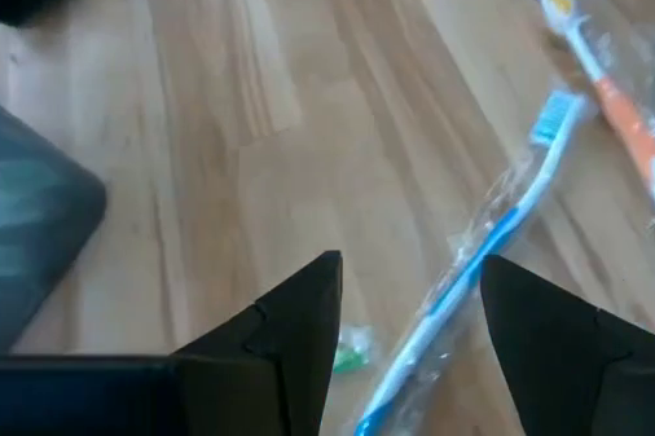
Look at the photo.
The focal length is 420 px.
Looking at the wrist feed, should the fingers be moved up or down to point at the orange toothbrush at pixel (645,152)? up
How far must the end effector move forward until its tips are level with the blue toothbrush at pixel (508,219) (inches)? Digits only. 2.9
Looking at the image, does the orange toothbrush at pixel (645,152) sit to the right of the end effector? Yes
